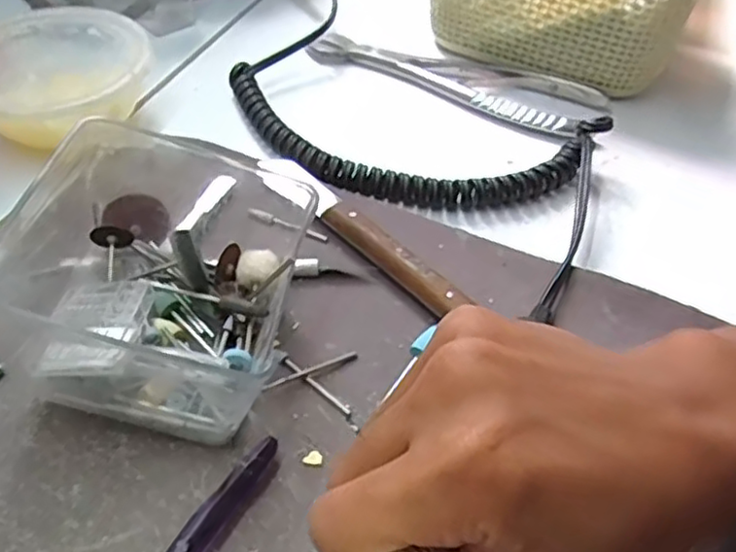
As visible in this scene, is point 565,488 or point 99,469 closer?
point 565,488

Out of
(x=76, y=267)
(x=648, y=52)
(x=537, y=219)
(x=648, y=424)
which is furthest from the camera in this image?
(x=648, y=52)

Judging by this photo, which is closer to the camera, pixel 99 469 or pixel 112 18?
pixel 99 469

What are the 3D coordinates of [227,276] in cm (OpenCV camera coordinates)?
(-5.9, 0.0, 28.4)

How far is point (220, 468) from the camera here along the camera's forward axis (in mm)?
248

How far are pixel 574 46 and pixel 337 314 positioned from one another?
0.236 meters

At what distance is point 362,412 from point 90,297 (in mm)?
114

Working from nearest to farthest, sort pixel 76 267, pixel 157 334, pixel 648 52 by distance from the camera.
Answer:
1. pixel 157 334
2. pixel 76 267
3. pixel 648 52

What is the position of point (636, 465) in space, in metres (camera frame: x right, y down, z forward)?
(0.066, 0.047, 0.171)

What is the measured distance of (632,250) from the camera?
353mm

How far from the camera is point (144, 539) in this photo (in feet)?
0.747

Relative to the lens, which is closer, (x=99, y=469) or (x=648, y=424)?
(x=648, y=424)

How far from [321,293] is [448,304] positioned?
58 mm

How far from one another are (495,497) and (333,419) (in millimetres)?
118

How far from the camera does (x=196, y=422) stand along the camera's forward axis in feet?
0.806

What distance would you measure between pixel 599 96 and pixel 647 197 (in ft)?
0.268

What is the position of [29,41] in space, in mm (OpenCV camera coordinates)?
(-188, -131, 372)

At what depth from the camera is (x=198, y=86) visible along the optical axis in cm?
41.2

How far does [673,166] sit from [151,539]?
33.9 centimetres

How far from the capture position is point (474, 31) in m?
0.437

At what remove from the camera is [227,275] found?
11.19 inches

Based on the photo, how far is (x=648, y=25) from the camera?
1.286 feet

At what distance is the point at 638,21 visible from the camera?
15.35 inches
